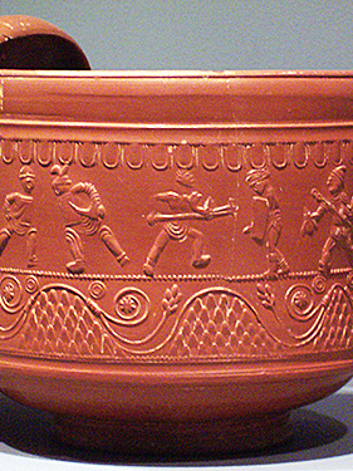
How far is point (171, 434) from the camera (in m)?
1.112
